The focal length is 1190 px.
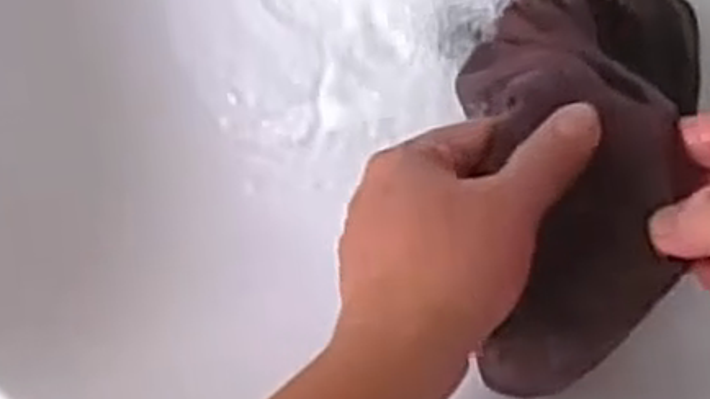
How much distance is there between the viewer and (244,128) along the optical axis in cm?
64.5

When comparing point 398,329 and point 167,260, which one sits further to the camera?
point 167,260

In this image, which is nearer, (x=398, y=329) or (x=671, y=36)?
(x=398, y=329)

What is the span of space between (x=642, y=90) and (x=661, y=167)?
0.173 ft

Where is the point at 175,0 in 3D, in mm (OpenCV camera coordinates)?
(-96, -106, 634)

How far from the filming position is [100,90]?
0.623 metres

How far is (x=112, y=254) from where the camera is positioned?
0.625m

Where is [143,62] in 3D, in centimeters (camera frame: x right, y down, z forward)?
(-11.3, -7.3, 63.2)

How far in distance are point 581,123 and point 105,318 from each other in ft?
0.897

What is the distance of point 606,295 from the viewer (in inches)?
18.42

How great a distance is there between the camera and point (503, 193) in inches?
17.91

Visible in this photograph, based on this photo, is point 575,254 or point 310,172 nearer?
point 575,254

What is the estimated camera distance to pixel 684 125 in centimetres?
49.5

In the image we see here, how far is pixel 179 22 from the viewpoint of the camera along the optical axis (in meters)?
0.636

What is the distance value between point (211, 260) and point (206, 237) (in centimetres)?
1.3

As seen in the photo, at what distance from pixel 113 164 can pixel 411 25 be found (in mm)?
176

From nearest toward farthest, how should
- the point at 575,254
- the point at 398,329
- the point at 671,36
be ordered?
the point at 398,329, the point at 575,254, the point at 671,36

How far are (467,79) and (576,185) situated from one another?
14.3cm

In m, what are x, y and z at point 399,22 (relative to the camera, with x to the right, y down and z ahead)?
(0.024, -0.095, 0.647)

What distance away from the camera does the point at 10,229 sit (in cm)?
59.6

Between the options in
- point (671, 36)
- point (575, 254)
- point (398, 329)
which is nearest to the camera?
point (398, 329)

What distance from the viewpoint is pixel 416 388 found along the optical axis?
0.429m

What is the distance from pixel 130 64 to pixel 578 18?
0.763 feet
